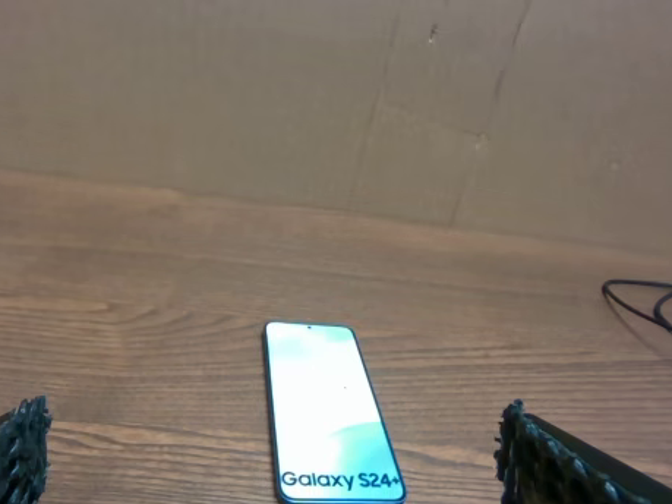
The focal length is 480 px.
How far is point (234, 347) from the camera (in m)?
0.369
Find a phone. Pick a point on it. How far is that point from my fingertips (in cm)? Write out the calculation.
Where the fingertips would meet: pixel (273, 433), depth ~ 9.5 cm
Phone: pixel (337, 471), depth ~ 27.8 cm
Forward = object depth - fingertip depth = 27.8 - 9.5 = 18.3 cm
Right of the fingertips ~ 3.6 cm
Down from the fingertips ~ 8.7 cm
Distance = sqrt(forward**2 + right**2 + down**2) = sqrt(18.3**2 + 3.6**2 + 8.7**2) = 20.6 cm
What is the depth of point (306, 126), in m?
0.586
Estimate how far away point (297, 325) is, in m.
0.390
